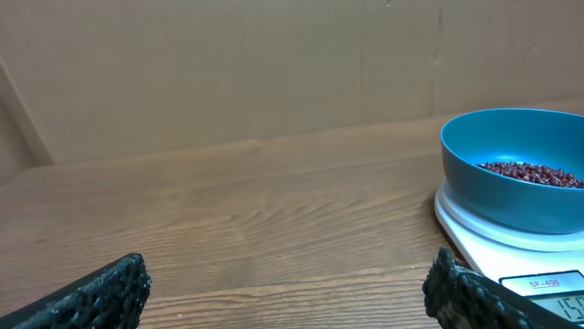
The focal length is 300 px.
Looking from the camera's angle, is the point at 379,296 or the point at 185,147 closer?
the point at 379,296

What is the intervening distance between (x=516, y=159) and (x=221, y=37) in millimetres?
500

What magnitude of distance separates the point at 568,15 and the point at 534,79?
118 mm

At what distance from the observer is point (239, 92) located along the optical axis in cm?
59.4

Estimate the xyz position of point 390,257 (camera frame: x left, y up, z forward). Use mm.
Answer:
(-103, -97, 313)

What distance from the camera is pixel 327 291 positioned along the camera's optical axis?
0.287 meters

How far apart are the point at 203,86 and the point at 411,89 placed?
42.2 cm

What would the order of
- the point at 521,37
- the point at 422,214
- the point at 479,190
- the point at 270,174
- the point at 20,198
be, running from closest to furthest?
the point at 479,190
the point at 422,214
the point at 270,174
the point at 20,198
the point at 521,37

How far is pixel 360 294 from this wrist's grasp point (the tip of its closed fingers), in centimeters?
21.5

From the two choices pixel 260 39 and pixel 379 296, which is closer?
pixel 379 296

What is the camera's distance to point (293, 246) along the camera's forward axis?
345mm

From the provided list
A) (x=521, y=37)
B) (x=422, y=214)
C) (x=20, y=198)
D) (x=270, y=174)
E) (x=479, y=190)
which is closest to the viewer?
(x=479, y=190)

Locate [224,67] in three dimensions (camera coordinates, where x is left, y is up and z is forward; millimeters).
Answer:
(131, 189, 570)

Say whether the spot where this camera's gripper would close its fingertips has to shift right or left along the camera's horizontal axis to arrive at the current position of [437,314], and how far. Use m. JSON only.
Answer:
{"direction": "right", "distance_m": 0.047}

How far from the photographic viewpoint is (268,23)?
21.13 inches

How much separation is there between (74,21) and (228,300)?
0.554 meters

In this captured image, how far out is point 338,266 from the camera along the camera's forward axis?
31.2cm

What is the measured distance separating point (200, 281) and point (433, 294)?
0.275 meters

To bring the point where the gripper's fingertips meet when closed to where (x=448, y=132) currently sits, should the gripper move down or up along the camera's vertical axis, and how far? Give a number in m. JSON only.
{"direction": "up", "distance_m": 0.070}

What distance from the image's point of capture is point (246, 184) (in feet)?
1.566

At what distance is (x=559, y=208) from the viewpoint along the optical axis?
0.230 metres

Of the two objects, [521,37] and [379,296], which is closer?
[379,296]

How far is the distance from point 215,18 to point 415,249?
0.492 metres

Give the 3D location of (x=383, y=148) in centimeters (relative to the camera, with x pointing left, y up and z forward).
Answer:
(-16.0, 3.0, 52.4)

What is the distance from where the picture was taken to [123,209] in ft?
1.490

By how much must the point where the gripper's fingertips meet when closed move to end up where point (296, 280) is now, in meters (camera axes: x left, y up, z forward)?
(-0.004, -0.084, 0.208)

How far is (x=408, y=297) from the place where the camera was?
27.1 centimetres
